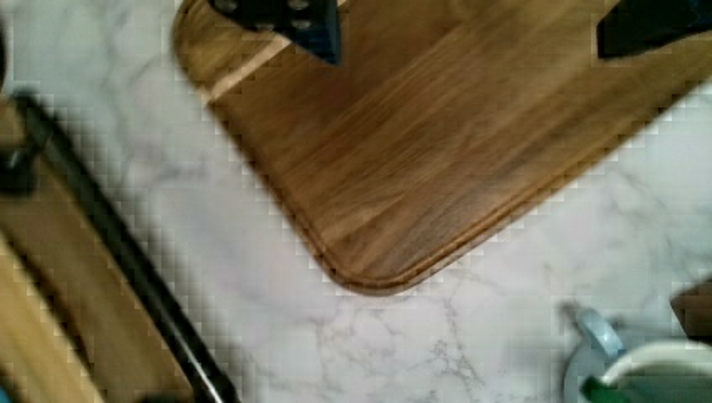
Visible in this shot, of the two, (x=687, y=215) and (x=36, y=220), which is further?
(x=687, y=215)

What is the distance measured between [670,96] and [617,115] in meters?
0.04

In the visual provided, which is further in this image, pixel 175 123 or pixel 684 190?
pixel 175 123

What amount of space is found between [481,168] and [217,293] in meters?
0.24

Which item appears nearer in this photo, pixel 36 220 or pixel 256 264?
pixel 36 220

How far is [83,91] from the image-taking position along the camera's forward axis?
0.46 metres

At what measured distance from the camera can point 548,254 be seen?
0.42m

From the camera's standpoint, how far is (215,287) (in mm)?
444

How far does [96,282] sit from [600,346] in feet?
1.22

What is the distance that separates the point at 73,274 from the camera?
0.38 meters

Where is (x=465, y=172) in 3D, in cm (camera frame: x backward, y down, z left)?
(-41.5, -1.9, -8.2)

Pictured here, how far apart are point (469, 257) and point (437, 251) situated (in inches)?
1.17

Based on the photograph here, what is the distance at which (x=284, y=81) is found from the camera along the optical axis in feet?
1.42

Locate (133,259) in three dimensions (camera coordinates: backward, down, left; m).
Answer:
(-0.358, 0.044, 0.159)

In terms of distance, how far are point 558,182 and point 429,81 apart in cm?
13.0

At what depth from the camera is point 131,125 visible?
1.497 feet

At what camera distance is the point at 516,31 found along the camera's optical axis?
414 mm

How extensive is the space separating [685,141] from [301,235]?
1.031 ft

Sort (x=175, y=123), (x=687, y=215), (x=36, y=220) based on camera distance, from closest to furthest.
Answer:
1. (x=36, y=220)
2. (x=687, y=215)
3. (x=175, y=123)

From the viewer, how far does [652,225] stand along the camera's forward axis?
1.346ft

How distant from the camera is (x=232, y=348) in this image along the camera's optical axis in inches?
17.37

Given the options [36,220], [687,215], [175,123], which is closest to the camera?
[36,220]

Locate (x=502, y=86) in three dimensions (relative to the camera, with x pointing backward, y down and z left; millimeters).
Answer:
(-414, -87, -111)
